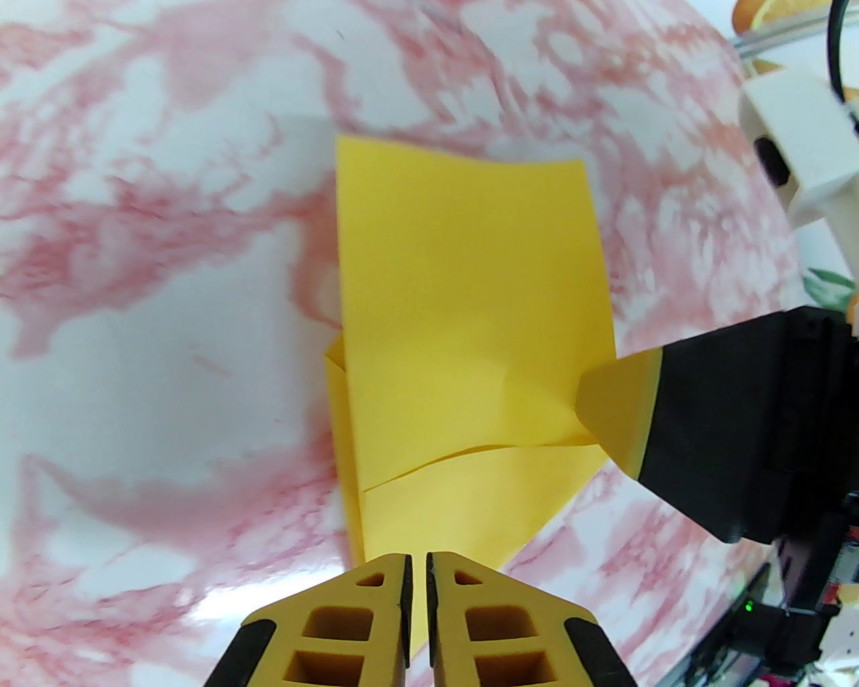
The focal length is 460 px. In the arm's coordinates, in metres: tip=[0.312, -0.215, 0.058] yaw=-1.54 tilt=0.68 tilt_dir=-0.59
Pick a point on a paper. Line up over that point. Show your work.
Paper: at (470, 302)
Where the gripper would land: (321, 496)
Gap right in the image ≈ 0.052 m
Gap up in the image ≈ 0.065 m
Image right, in the arm's axes = (cos(yaw), sin(yaw)) = (cos(-1.54), sin(-1.54)) = (0.031, -1.000)
Image up, in the arm's axes = (-sin(yaw), cos(yaw)) = (1.000, 0.031)
Move = gap right · image right + gap up · image up = 0.052 · (0.031, -1.000) + 0.065 · (1.000, 0.031) = (0.067, -0.050) m
New position = tip + move = (0.312, -0.215) + (0.067, -0.050) = (0.379, -0.265) m
Length of the move = √(0.067² + (-0.050)²) = 0.084 m
Lined up to begin with (within 0.02 m)? 0.084 ≥ 0.02, so no
